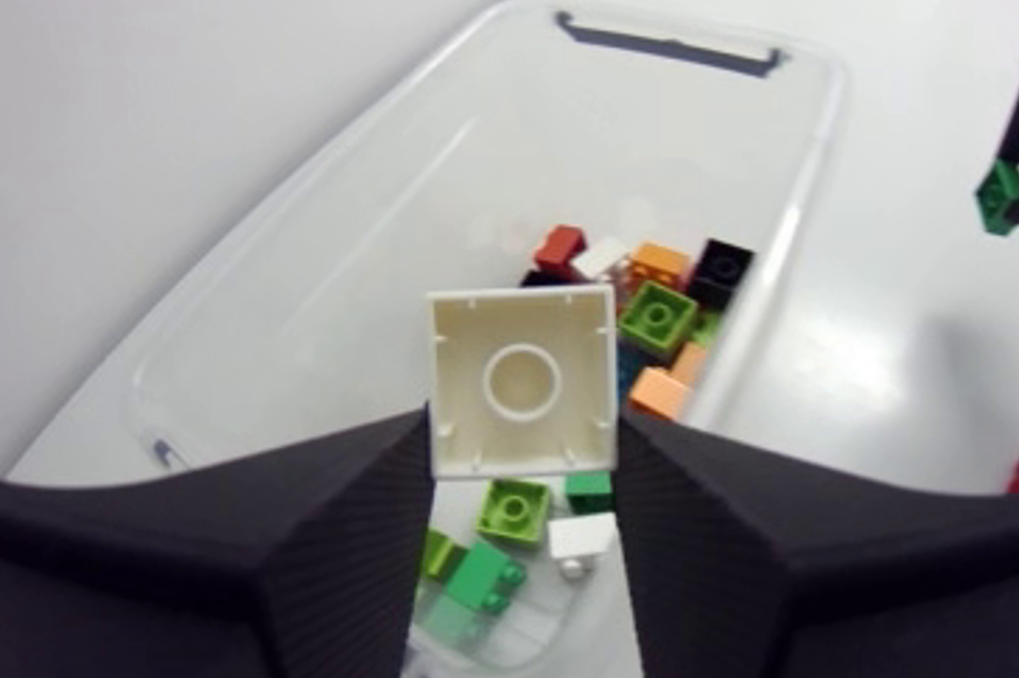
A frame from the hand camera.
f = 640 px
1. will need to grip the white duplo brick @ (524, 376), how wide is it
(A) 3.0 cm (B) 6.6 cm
A
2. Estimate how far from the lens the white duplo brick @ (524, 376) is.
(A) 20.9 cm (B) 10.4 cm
B
